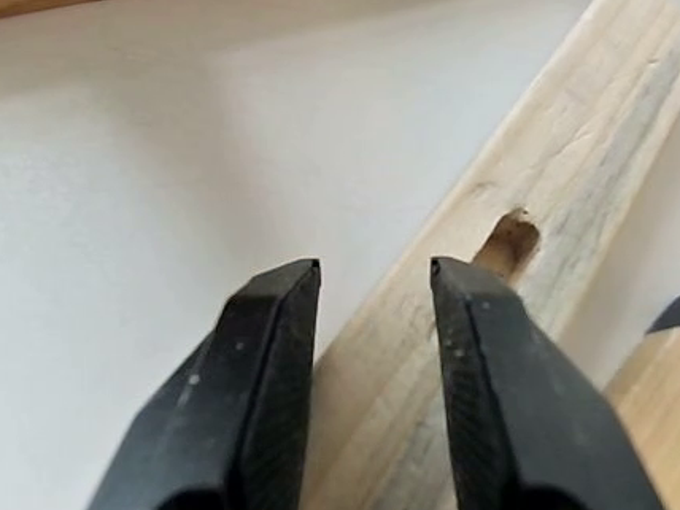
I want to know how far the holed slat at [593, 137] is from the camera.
12.2 cm
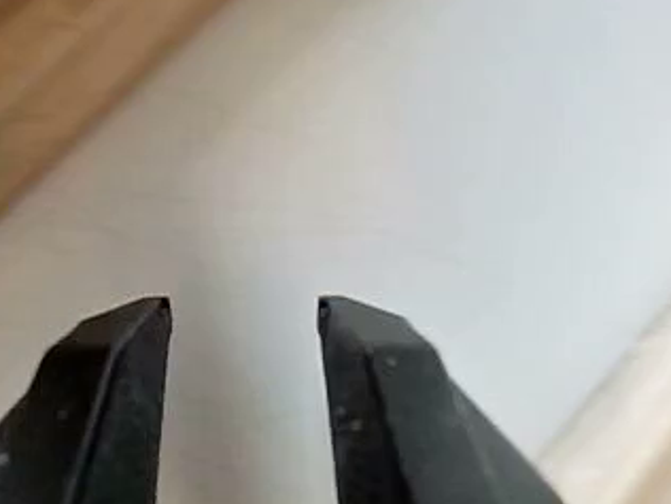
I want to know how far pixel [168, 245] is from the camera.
10.6 cm
